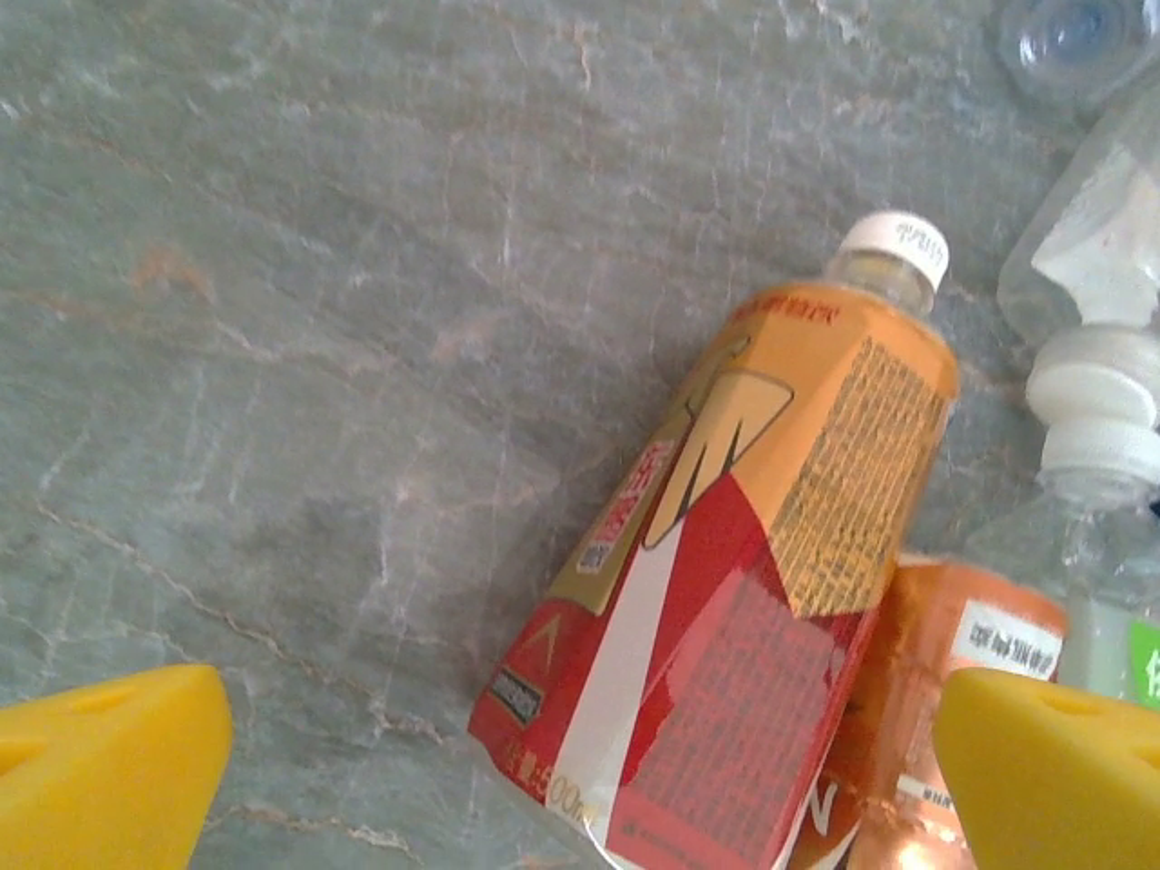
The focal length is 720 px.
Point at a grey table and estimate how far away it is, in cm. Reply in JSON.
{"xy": [327, 363], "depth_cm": 18.6}
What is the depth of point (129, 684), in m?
0.083
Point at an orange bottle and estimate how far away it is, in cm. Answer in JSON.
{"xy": [744, 562], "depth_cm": 14.5}
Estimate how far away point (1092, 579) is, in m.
0.200
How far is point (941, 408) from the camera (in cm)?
17.0
